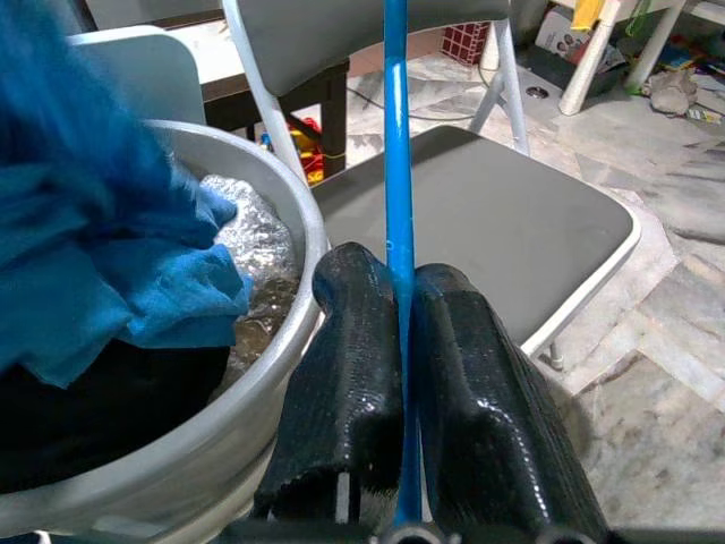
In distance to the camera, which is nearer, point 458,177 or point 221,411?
point 221,411

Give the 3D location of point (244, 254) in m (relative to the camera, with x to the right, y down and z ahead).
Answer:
(-0.102, -0.011, 0.364)

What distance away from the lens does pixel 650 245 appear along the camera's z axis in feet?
4.083

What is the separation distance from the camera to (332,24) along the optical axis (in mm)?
528

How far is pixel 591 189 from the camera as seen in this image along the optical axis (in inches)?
27.79

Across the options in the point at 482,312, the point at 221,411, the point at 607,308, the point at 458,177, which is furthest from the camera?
the point at 607,308

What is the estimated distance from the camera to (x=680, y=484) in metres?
0.832

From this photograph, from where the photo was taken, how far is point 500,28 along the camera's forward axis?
713 millimetres

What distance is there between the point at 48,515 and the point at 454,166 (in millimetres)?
676

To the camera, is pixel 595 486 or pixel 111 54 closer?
pixel 111 54

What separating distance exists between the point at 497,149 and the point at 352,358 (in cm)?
78.9

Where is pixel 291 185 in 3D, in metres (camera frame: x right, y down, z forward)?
(-0.066, -0.069, 0.377)

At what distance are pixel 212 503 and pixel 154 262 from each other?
0.630 ft

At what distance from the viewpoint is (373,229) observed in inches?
24.84

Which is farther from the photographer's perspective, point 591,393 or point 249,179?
point 591,393

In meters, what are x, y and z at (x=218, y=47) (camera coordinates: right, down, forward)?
(-0.317, -0.456, 0.925)

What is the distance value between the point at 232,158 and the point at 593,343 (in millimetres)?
911

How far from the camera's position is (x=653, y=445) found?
876 mm

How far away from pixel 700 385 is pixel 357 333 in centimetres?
117.1

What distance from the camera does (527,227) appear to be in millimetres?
639

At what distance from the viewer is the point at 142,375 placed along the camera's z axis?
0.246 metres

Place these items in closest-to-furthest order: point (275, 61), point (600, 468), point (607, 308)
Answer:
point (275, 61) < point (600, 468) < point (607, 308)

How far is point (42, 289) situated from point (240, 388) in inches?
4.26
